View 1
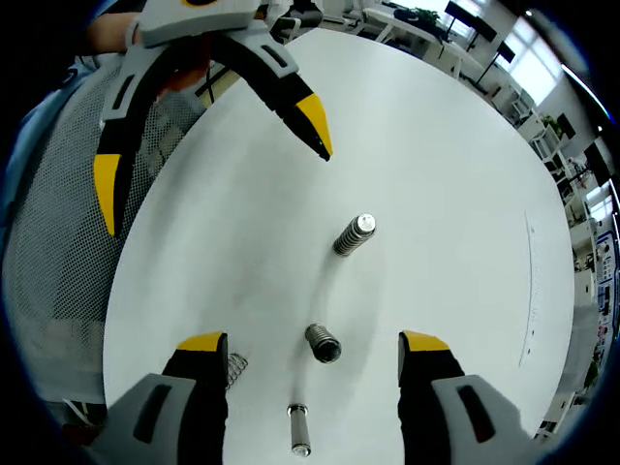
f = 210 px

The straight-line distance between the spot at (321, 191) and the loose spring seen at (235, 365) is 0.172 m.
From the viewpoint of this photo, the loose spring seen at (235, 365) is 0.133 m away.
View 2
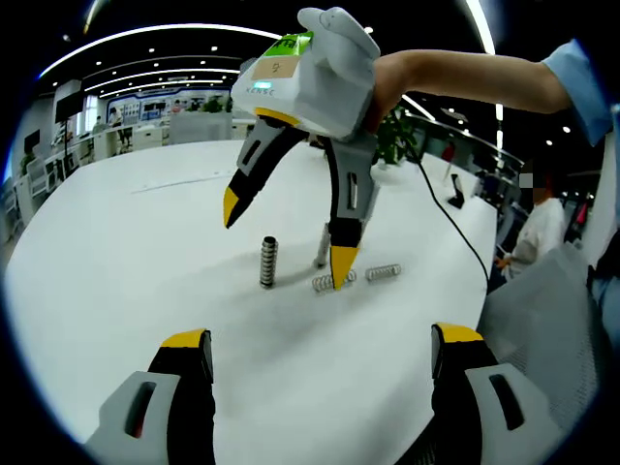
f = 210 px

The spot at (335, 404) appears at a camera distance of 0.120 m.
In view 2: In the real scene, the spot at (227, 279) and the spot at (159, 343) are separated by 0.107 m, point to point.
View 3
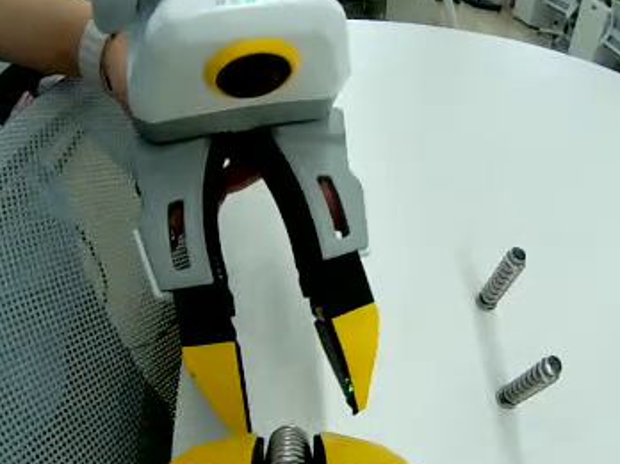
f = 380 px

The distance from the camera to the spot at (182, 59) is 0.092 m.
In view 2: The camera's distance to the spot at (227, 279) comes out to 0.209 m.
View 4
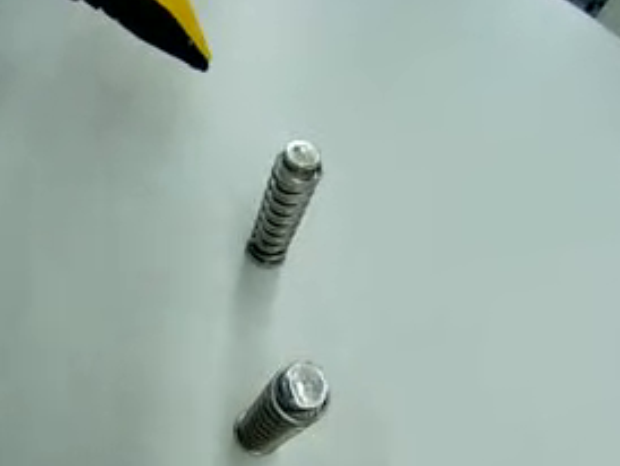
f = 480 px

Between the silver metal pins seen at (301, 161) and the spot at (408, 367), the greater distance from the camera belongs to the spot at (408, 367).
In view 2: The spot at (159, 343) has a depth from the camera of 0.121 m.
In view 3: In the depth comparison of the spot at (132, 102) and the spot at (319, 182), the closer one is the spot at (132, 102).
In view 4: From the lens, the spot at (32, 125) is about 0.211 m away.
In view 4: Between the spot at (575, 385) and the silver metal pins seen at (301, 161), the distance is 0.184 m.
